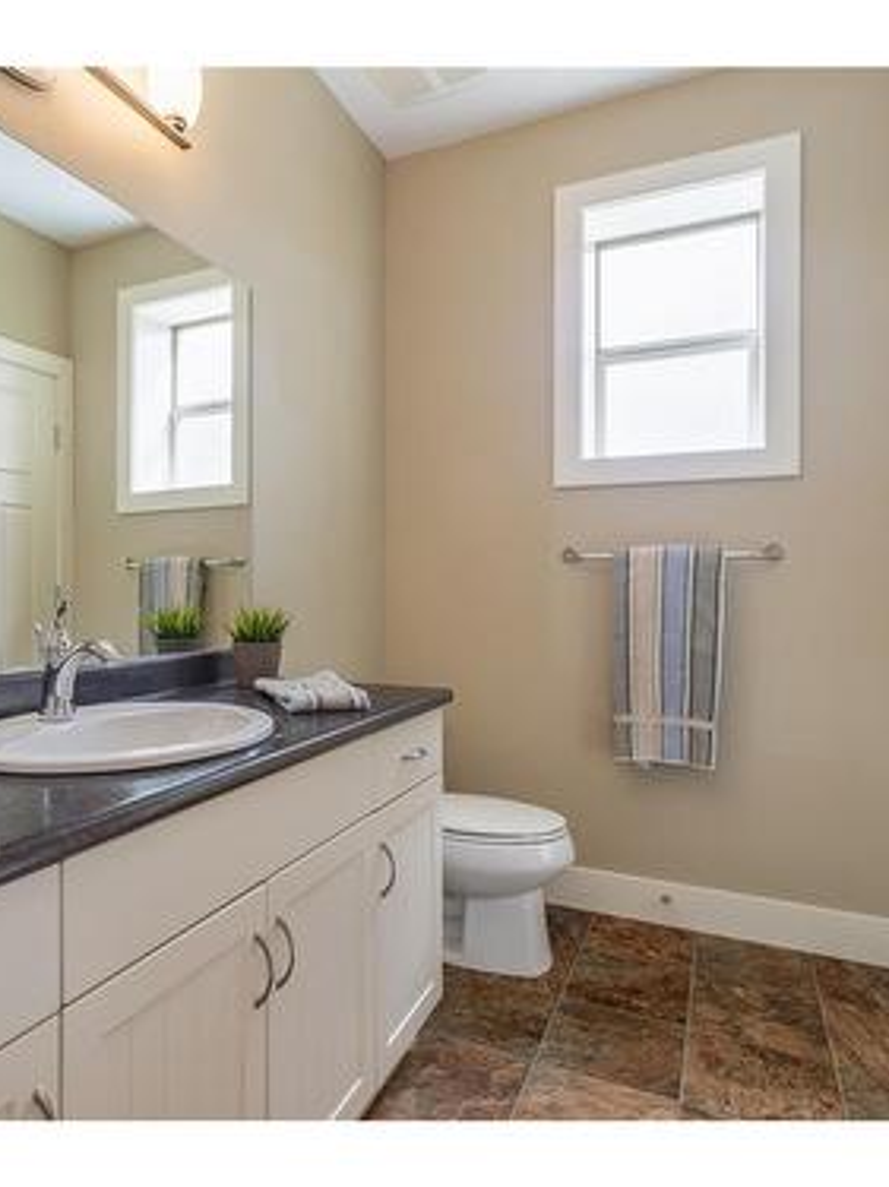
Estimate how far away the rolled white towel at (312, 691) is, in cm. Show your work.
Endpoints: (261, 693), (365, 689)
Actual span ≈ 21.6 cm
Apparent span = √((365 - 261)² + (693 - 689)²) = 104 px
Focal length ≈ 700 px
Depth = focal length · actual span / apparent span = 700 · 21.6 / 104 = 145.4 cm
